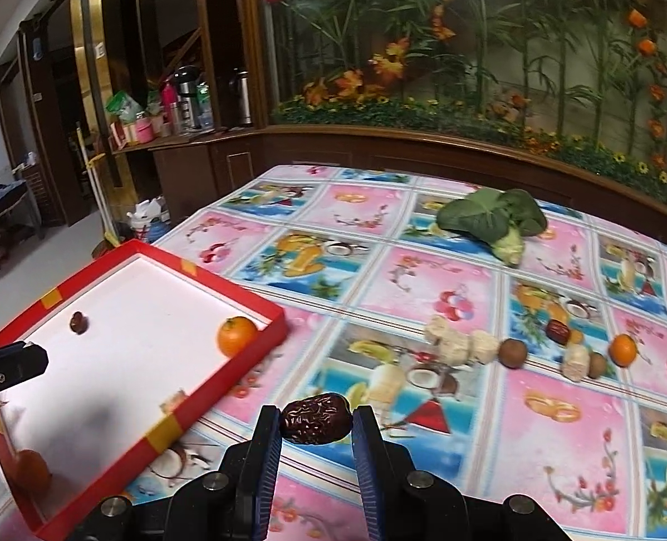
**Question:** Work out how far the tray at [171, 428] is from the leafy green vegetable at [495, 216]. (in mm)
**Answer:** Straight-line distance, the tray at [171, 428] to the leafy green vegetable at [495, 216]: 400 mm.

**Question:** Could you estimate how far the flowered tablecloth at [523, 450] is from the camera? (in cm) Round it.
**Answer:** The camera sees the flowered tablecloth at [523, 450] at a depth of 19 cm.

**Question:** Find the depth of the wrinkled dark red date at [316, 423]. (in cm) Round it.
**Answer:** The wrinkled dark red date at [316, 423] sits 11 cm from the camera.

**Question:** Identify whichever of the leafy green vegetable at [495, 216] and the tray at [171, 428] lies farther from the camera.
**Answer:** Between the leafy green vegetable at [495, 216] and the tray at [171, 428], the one lying at greater depth is the leafy green vegetable.

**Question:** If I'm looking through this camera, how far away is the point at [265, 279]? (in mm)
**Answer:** The depth of the point at [265, 279] is 365 mm.

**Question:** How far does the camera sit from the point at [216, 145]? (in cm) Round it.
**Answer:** Seen from the camera, the point at [216, 145] lies at a depth of 142 cm.

